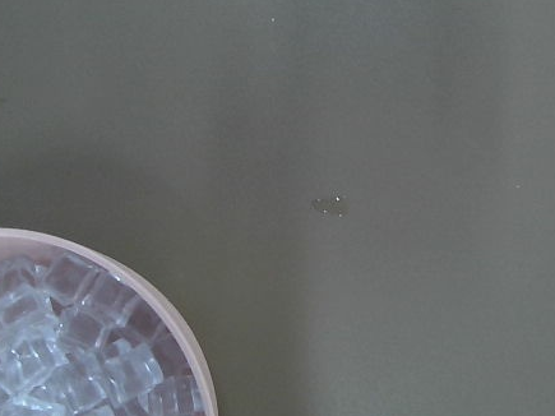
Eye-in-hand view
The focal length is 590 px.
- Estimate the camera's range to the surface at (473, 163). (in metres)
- Around 0.344 m
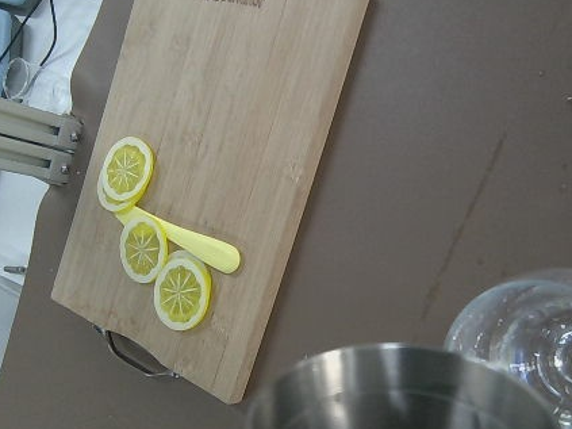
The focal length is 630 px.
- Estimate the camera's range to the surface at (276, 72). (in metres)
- Around 0.498 m
